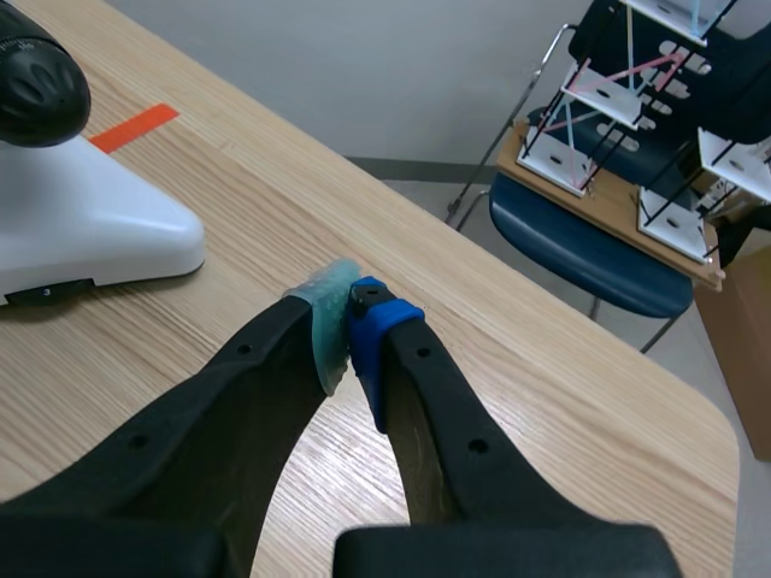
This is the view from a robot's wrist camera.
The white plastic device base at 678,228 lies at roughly 97.9 centimeters from the camera.
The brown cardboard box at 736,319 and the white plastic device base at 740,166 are 81.6 centimeters apart.
